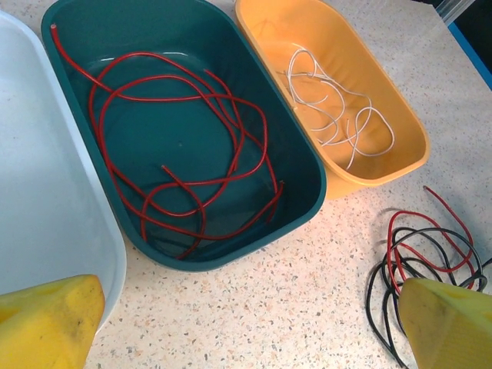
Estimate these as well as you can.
Looking at the gripper, is the orange tray at (400, 124) off to its left or its right?
a: right
b: left
a
How far are the tips of the gripper jaws from the teal tray at (307, 164)?
a: 14.9 in
b: 7.0 in
c: 31.8 in
b
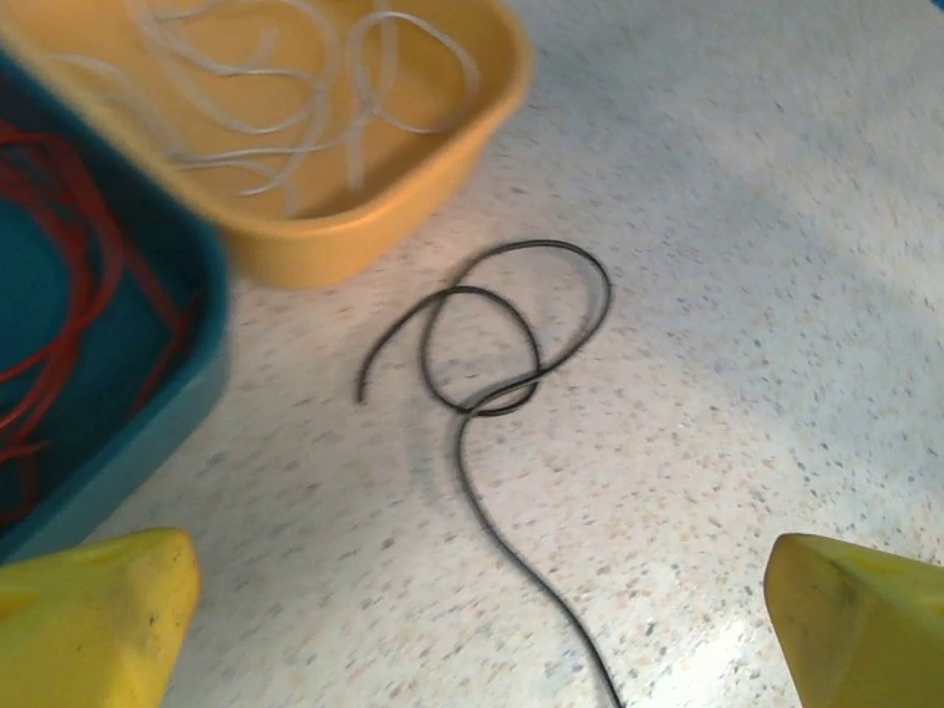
Looking at the gripper, is the orange tray at (369, 229) off to its left or its right?
a: right
b: left
b
